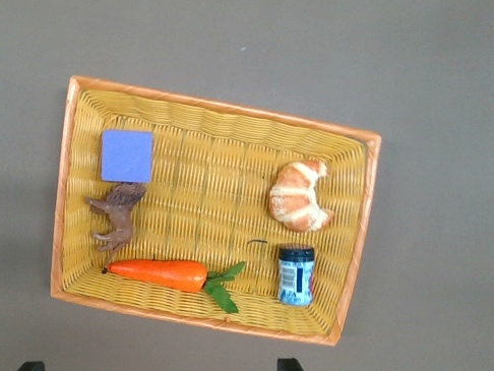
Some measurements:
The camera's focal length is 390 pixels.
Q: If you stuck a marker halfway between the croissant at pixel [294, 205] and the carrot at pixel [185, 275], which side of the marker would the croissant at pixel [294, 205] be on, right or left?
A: Right.
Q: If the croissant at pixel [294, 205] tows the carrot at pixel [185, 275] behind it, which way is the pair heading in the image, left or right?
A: Right.
